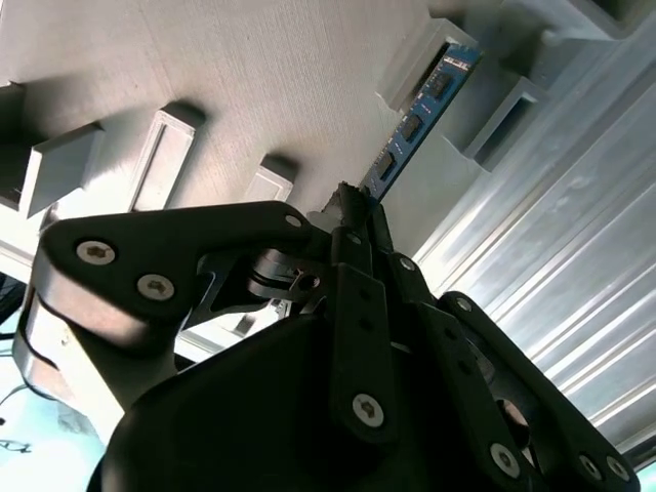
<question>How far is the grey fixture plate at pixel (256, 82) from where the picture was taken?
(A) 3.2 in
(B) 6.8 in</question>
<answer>(B)</answer>
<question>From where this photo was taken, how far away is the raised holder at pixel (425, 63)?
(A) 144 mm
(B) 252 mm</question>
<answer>(A)</answer>
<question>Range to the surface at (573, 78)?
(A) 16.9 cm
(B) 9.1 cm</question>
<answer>(A)</answer>
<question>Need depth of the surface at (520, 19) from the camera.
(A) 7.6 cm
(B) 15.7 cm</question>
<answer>(B)</answer>
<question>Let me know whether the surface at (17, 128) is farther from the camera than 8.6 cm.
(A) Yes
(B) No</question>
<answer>(A)</answer>
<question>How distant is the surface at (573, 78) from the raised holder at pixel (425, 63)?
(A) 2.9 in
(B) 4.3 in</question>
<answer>(A)</answer>
